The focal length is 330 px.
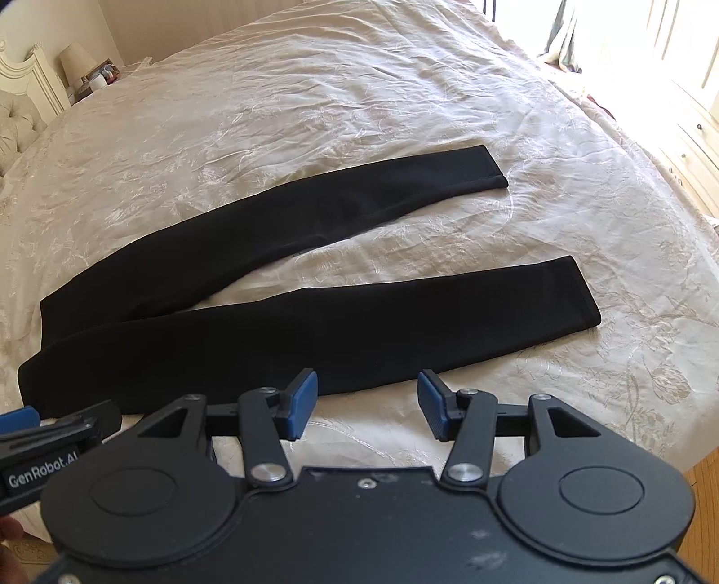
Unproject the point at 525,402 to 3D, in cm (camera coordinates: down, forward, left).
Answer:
(10.4, 28.4, -15.1)

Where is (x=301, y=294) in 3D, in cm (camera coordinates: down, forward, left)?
(0.0, 36.9, 7.6)

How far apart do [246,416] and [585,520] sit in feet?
0.257

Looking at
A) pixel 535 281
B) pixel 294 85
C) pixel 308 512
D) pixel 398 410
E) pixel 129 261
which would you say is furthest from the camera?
pixel 294 85

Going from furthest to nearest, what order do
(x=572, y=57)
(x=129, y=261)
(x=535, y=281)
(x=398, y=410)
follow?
(x=572, y=57) → (x=129, y=261) → (x=535, y=281) → (x=398, y=410)

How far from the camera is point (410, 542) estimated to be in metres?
0.040

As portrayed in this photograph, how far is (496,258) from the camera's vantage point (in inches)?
14.93

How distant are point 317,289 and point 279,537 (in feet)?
1.107

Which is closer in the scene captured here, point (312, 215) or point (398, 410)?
point (398, 410)

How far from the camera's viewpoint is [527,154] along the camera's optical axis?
0.470 meters

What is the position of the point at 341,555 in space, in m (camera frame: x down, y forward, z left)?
(0.038, 0.038, 0.004)

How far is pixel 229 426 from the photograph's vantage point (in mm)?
81

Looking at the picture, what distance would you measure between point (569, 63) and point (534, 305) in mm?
2700

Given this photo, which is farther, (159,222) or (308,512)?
(159,222)

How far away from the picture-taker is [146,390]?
0.319 metres

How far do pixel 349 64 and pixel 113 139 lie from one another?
2.312ft

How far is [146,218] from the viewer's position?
47.5cm

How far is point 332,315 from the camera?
354 mm

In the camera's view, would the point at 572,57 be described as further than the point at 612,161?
Yes

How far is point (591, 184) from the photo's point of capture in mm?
425

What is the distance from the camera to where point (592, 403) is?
0.264 metres

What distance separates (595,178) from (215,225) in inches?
23.73

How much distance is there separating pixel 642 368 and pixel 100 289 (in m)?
0.746
